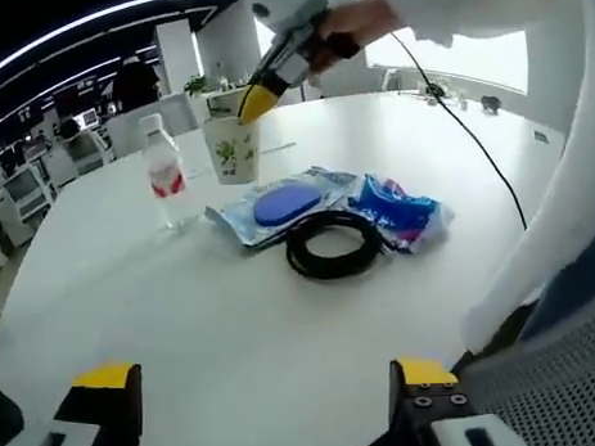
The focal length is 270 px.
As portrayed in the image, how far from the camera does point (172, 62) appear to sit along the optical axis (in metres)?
4.543

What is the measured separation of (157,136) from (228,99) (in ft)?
12.597

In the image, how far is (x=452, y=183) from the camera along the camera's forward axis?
0.432 m

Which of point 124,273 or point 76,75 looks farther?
point 76,75

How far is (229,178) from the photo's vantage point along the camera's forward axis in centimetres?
31.7

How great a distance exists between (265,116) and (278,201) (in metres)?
0.790

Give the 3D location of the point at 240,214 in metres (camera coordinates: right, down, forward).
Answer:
(-0.080, -0.013, 0.379)

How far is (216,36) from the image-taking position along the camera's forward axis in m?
4.660

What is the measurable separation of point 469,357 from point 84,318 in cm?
41.7

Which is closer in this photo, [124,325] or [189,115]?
[124,325]

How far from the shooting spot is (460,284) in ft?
0.797

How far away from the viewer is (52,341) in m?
0.206

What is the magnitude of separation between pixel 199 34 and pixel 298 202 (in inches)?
266.73

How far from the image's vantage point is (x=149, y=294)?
0.892 ft

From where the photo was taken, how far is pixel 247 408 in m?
0.164

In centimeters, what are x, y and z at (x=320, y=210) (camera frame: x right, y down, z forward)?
(3.2, -1.8, 37.6)

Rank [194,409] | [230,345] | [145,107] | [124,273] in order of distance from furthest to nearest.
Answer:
[145,107] → [124,273] → [230,345] → [194,409]
